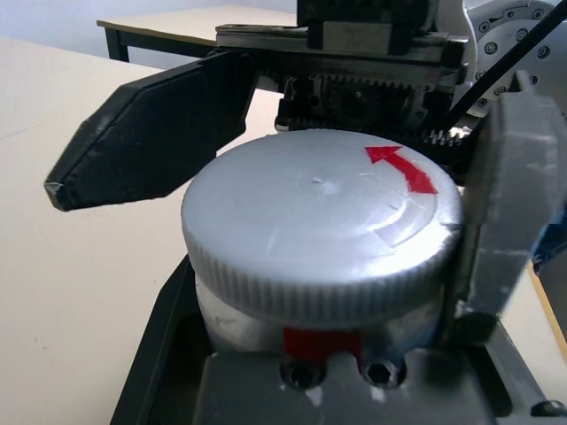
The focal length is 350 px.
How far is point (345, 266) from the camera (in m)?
0.060
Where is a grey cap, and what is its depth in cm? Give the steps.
Pixel: (317, 229)
Edges: (183, 229), (460, 229)
Span in the image = 460 - 183 = 277 px
Real span ≈ 5.5 cm
Distance from the camera = focal length × real span / span in the image = 350 × 5.5 / 277 = 6.9 cm
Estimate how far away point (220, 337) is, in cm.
7.4
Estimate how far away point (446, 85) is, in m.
0.112
